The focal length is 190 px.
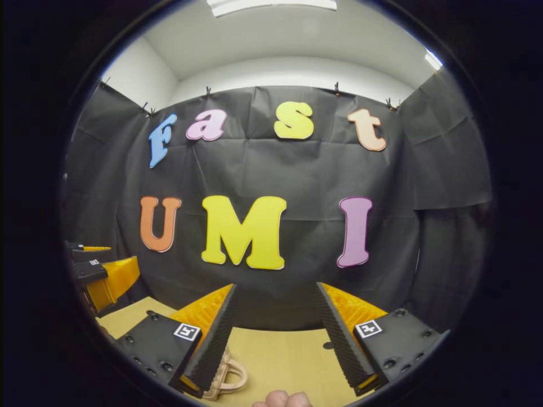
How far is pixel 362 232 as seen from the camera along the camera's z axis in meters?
0.684

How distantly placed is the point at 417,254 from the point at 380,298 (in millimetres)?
326

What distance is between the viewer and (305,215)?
0.713 metres

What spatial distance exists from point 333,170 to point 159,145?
0.965 meters

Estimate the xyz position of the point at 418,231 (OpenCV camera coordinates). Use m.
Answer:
(0.743, 0.136, 0.712)

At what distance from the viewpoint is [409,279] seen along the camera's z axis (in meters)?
0.676

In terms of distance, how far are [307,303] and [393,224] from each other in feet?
1.814

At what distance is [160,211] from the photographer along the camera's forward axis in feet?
2.752

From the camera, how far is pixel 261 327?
0.687 m

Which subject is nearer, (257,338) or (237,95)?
(257,338)

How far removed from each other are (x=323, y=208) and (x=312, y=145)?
1.018ft

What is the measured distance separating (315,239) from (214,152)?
0.617 metres

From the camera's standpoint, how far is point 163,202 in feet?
2.756

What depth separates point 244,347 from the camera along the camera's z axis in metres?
0.542

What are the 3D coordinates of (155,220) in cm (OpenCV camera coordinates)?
(-60.8, 8.4, 83.8)

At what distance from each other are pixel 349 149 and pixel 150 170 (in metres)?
1.068

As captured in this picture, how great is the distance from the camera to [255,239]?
0.723m

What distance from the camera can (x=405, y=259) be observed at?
2.223ft

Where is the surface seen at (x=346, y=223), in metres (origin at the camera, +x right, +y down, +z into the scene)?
(0.299, 0.082, 0.695)

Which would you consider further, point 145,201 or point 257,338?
point 145,201
